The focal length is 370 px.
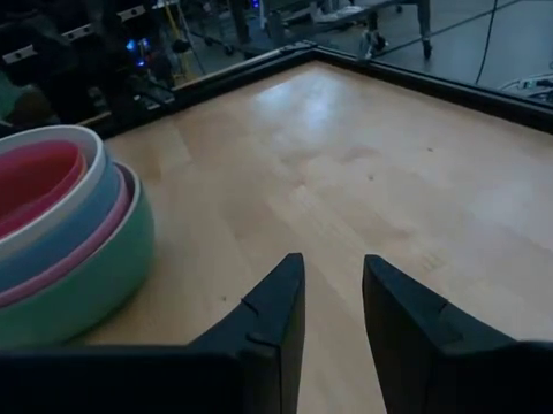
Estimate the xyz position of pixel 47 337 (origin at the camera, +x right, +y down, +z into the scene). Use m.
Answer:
(-0.154, 0.088, 0.257)

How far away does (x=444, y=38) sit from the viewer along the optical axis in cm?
280.4

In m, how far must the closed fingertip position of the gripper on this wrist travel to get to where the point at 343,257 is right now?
0.170

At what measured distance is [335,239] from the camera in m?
0.292

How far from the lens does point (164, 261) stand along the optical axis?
32.7 cm

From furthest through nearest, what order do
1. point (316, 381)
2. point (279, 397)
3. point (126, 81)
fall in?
point (126, 81), point (316, 381), point (279, 397)

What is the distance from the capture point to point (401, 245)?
0.877 feet

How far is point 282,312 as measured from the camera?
0.072m

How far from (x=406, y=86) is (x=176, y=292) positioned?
0.396 meters

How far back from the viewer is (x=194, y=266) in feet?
1.024

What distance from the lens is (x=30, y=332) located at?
0.249 m

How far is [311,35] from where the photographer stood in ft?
7.748

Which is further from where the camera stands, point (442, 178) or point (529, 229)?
point (442, 178)

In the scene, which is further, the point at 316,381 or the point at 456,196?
the point at 456,196

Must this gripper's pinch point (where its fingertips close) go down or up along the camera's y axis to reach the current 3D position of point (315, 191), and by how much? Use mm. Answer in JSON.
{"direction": "up", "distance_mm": 34}

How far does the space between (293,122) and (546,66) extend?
2149 mm

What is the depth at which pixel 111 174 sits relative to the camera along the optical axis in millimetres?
268

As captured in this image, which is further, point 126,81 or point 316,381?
point 126,81

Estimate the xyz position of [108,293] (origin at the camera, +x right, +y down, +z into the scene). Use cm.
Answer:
(-11.6, 6.1, 26.6)

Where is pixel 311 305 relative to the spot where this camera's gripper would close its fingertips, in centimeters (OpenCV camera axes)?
(0.8, 4.6, 13.8)

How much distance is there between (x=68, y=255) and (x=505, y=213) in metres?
0.297

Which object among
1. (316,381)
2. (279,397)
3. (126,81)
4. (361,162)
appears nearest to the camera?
(279,397)

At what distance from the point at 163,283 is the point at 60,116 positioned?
80.2cm

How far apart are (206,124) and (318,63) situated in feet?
0.855

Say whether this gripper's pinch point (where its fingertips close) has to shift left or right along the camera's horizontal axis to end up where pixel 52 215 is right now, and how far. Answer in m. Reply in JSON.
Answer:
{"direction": "left", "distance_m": 0.145}

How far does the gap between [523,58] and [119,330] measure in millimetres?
2602

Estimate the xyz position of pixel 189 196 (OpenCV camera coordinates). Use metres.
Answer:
(-0.093, -0.012, 0.410)
